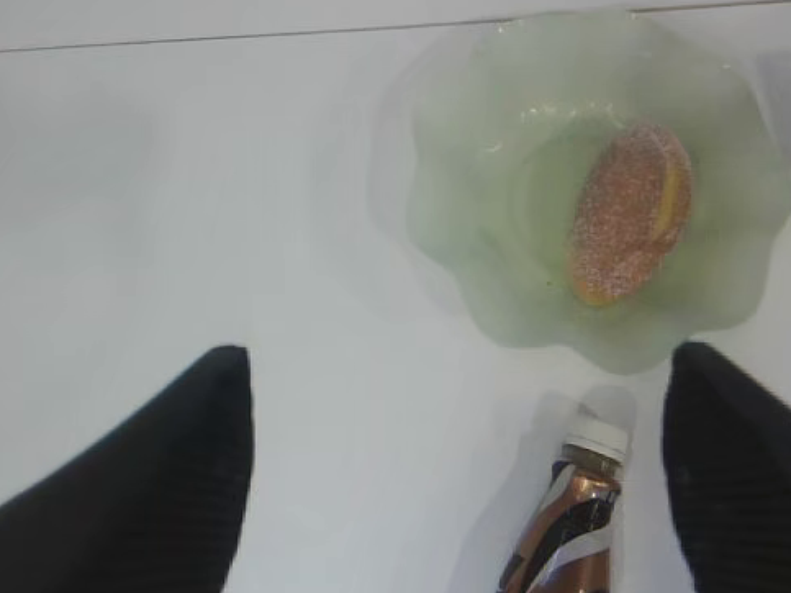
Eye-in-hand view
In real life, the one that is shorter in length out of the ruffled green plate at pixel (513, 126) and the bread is the bread.
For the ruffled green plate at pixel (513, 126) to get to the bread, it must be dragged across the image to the right.
